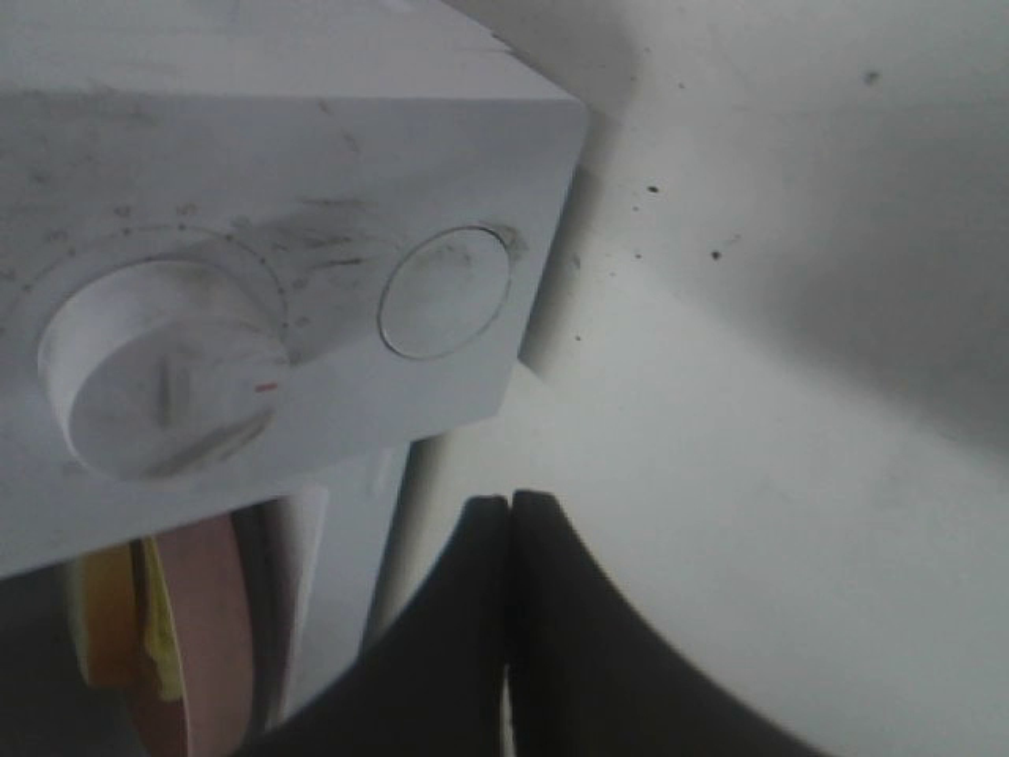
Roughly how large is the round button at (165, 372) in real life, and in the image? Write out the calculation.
True size ≈ 3.8 cm
Edge pixels: (126, 269), (202, 466)
Size in pixels = √((202 − 126)² + (466 − 269)²) = 211 px
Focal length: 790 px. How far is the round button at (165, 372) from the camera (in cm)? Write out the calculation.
Distance from the camera = focal length × true size / size in pixels = 790 × 3.8 / 211 = 14.2 cm
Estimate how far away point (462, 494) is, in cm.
27.8
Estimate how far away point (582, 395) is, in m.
0.219
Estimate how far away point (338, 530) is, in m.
0.229
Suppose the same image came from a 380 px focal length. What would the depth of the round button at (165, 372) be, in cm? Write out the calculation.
Distance from the camera = focal length × true size / size in pixels = 380 × 3.8 / 211 = 6.8 cm
